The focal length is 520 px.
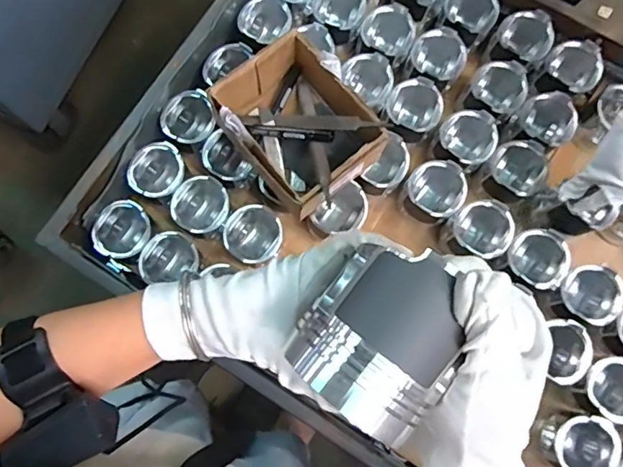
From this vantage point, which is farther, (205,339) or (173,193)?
(173,193)

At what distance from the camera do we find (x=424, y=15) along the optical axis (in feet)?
2.842

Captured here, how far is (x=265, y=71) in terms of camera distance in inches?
28.22

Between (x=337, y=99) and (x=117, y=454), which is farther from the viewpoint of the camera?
(x=337, y=99)

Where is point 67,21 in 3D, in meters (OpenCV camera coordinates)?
(-0.549, -0.478, 1.141)

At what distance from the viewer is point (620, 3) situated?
65.72 inches

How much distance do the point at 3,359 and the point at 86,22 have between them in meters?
1.111

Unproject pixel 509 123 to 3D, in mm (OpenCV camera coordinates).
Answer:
(304, -170, 830)

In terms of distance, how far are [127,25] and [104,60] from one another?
124mm

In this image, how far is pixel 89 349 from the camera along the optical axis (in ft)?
1.073

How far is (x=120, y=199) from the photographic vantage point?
0.751m

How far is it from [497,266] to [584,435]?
0.859 ft

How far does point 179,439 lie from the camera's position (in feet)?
1.535

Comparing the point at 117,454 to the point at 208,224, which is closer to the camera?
the point at 117,454

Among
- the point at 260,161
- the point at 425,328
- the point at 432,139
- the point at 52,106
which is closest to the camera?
the point at 425,328

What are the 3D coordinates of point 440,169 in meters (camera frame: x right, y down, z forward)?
(0.187, -0.093, 0.777)

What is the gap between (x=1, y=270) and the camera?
4.304ft

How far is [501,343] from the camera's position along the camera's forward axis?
24.5 centimetres

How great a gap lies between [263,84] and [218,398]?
0.841 metres

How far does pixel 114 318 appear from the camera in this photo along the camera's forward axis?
0.332m

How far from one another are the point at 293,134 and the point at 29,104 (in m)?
0.775

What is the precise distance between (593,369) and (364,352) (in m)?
0.603

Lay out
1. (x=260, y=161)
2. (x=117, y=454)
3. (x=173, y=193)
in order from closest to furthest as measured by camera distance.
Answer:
(x=117, y=454) < (x=260, y=161) < (x=173, y=193)
